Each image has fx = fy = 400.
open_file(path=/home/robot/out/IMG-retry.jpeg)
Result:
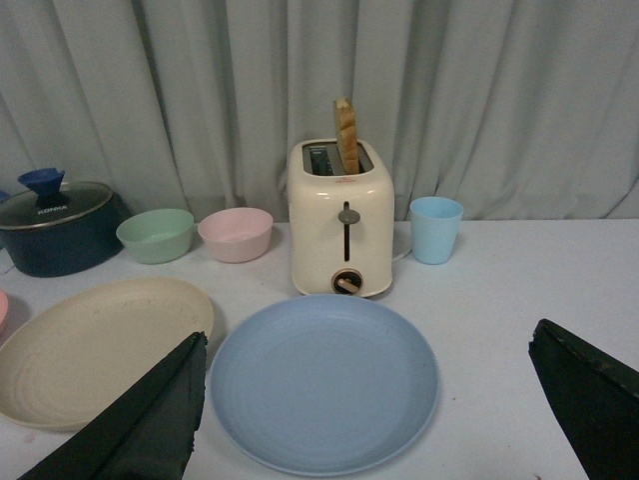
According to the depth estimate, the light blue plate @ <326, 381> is 40.8 centimetres from the camera.
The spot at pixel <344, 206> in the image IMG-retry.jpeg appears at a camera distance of 45.6 centimetres.
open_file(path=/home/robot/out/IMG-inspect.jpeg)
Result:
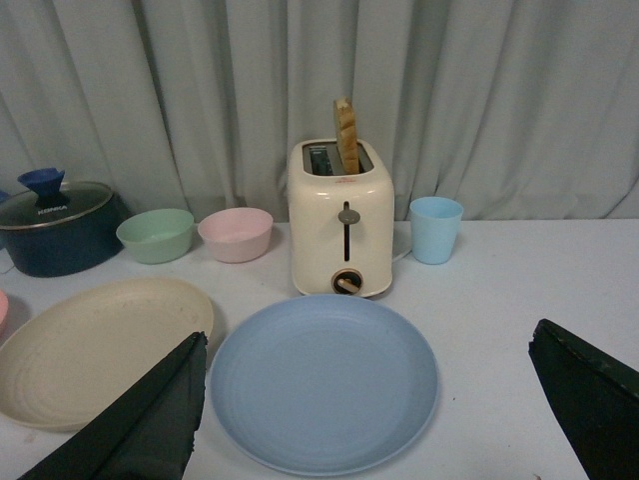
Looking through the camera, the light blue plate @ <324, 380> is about 40.9 centimetres away.
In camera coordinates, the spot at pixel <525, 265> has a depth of 59.0 centimetres.
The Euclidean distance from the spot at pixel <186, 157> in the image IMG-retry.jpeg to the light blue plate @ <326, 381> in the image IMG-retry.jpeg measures 44.0 centimetres.
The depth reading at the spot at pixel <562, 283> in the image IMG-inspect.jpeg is 55.3 centimetres.
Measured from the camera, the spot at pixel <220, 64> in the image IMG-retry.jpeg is 57.9 centimetres away.
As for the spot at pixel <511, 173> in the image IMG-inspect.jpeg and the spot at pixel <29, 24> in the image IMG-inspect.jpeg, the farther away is the spot at pixel <511, 173> in the image IMG-inspect.jpeg.
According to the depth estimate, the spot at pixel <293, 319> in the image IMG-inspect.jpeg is 47.7 centimetres from the camera.
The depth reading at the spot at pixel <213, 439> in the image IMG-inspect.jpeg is 36.1 centimetres.
